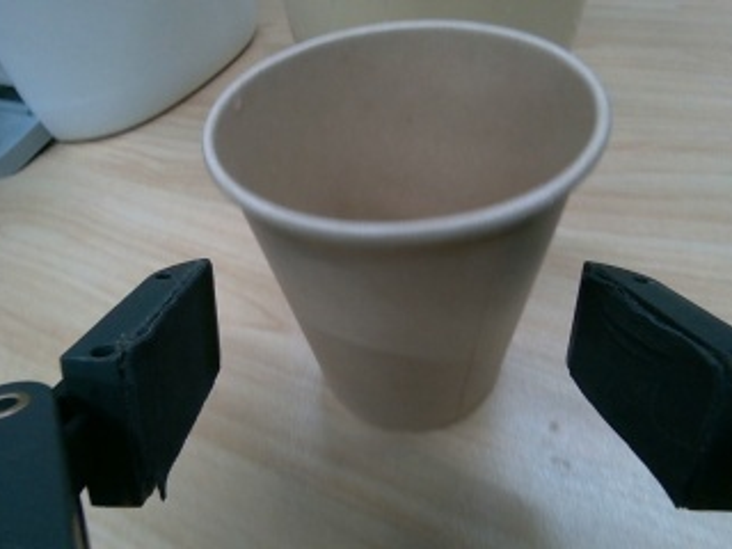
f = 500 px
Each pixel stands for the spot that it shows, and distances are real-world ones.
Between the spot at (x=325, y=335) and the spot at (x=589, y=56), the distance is 9.6 in.
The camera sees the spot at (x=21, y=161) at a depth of 9.7 in.
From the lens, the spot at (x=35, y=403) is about 2.4 in away.
